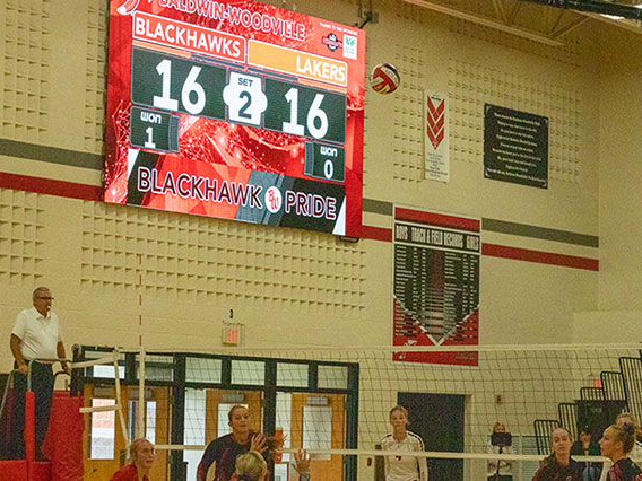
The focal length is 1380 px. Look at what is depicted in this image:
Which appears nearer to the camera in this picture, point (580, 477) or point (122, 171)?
point (580, 477)

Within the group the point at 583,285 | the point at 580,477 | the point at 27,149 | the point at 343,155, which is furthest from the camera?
the point at 583,285

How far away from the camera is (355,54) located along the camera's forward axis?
19708 millimetres

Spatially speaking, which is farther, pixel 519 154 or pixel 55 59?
pixel 519 154

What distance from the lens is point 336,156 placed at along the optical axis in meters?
19.3

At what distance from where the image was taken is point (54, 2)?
16.7 meters

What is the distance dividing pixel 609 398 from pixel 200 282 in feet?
23.2

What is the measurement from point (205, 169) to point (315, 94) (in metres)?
2.21

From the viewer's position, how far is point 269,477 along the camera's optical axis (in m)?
11.1

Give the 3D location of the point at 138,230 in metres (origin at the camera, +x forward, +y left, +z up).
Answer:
(17.34, 2.29, 0.12)

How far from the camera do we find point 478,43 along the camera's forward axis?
2177cm

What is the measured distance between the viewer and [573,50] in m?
23.3

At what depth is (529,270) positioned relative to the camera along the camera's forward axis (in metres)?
22.0

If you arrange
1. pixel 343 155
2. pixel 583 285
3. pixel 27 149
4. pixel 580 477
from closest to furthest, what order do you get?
pixel 580 477 → pixel 27 149 → pixel 343 155 → pixel 583 285

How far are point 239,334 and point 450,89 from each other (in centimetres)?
558

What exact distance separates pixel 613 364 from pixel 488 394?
2.22 metres

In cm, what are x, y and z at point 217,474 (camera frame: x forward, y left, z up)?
(1111, 83, -189)

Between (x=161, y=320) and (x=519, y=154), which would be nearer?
(x=161, y=320)

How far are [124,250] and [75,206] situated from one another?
889 millimetres

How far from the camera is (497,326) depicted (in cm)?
2145

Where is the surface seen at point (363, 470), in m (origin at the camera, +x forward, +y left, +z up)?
(19.76, -0.61, -3.29)

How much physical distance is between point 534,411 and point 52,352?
10.2 metres

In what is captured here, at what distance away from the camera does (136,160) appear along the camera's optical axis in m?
17.2
